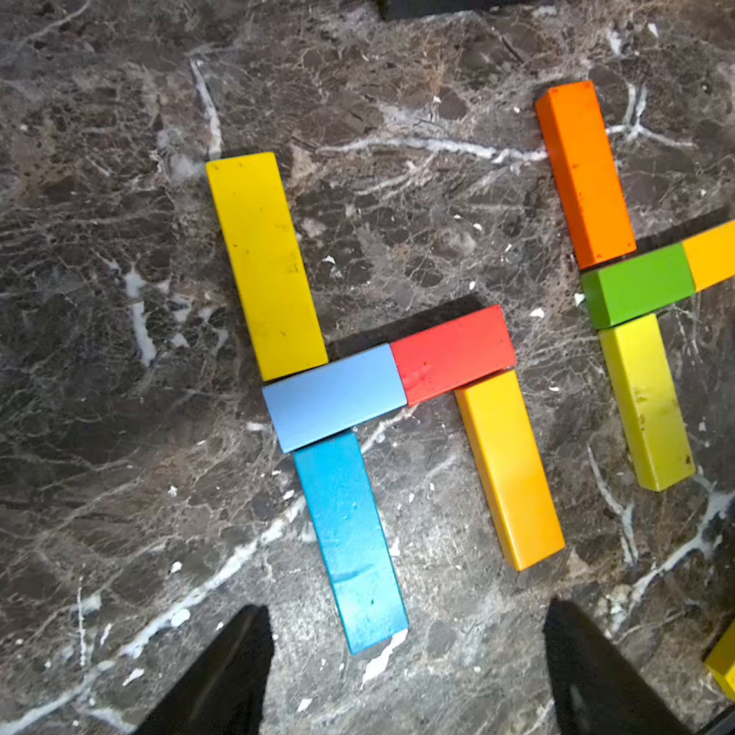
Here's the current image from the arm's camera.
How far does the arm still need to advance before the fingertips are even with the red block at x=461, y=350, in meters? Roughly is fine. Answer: 0.13 meters
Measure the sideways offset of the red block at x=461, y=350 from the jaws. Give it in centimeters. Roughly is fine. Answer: 3 centimeters to the right
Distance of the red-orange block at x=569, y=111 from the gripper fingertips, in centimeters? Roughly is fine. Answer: 24 centimeters
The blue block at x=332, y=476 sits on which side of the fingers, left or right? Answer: left
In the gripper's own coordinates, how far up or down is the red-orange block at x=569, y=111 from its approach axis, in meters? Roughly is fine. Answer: 0.10 meters up
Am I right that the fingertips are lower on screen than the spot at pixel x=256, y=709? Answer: nope
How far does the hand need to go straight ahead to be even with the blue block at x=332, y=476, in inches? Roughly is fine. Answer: 4 inches
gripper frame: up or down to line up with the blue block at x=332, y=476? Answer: down
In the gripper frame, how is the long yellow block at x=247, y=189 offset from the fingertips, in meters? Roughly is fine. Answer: 0.07 meters to the left; 0.07 meters up; 0.14 meters forward
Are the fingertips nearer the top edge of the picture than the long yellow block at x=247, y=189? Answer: nope
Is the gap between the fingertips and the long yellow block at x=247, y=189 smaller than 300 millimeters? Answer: yep
